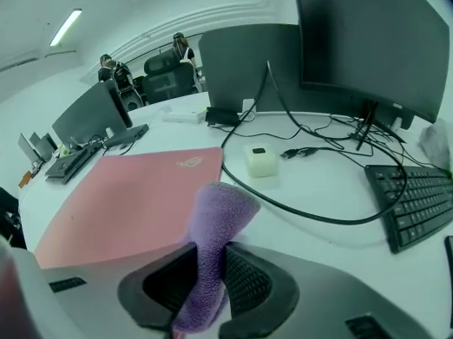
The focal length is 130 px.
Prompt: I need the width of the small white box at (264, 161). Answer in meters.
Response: About 0.051m across.

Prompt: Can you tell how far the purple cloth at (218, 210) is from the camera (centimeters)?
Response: It's roughly 10.0cm from the lens.

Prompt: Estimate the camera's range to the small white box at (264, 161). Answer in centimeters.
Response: It's about 18.9cm away.

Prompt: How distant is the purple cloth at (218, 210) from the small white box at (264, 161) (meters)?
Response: Around 0.126m, point to point.

